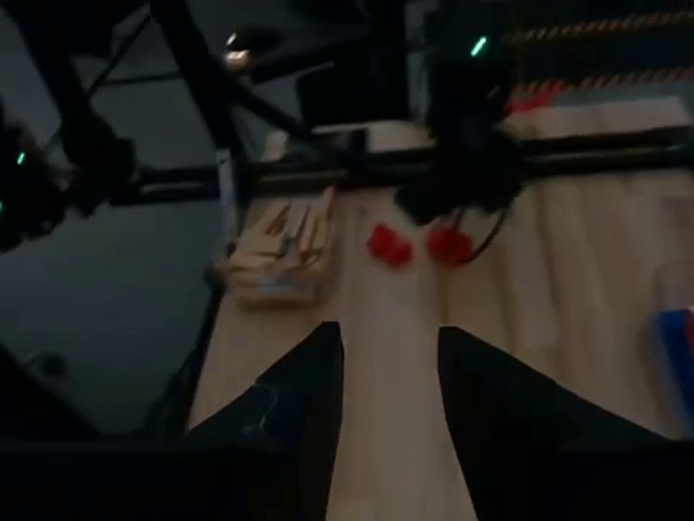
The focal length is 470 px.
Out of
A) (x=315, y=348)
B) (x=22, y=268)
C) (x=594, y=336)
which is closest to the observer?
(x=315, y=348)

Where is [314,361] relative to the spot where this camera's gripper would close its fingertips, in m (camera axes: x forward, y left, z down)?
(-0.024, 0.017, -0.001)

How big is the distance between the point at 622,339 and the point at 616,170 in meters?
0.316

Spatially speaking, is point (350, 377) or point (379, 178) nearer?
point (350, 377)

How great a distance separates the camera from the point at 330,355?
0.289 ft

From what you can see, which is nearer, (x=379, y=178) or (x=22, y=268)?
(x=379, y=178)

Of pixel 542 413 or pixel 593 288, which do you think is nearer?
pixel 542 413

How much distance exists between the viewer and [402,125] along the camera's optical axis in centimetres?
90.8

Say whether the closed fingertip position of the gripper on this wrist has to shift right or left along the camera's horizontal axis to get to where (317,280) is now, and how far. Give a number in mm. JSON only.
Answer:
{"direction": "left", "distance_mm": 53}

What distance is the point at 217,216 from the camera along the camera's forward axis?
0.829m

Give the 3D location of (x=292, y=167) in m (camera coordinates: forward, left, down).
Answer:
(0.842, 0.097, -0.167)

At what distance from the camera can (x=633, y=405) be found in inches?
20.43

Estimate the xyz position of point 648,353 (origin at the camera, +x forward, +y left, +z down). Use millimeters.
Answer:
(552, -358, 111)

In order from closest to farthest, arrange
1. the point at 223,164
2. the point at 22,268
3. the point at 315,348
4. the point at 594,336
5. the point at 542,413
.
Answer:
1. the point at 542,413
2. the point at 315,348
3. the point at 594,336
4. the point at 223,164
5. the point at 22,268

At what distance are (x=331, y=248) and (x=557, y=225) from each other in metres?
0.341

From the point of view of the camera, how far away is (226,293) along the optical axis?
28.29 inches

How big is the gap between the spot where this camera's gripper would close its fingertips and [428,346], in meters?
0.510

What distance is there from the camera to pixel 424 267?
0.687m

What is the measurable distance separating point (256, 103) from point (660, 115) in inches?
26.80

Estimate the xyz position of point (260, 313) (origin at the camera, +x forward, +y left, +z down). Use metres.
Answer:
(0.683, 0.125, 0.077)

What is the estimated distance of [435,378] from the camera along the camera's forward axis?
573 mm

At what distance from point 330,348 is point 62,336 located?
1.889 m

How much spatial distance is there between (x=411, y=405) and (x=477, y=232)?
0.965 ft

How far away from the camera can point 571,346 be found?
57.4 centimetres

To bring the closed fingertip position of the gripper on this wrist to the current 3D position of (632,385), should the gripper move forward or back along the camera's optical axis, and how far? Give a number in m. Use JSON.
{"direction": "forward", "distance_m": 0.424}

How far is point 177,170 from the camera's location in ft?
2.884

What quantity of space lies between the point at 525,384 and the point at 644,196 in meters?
0.771
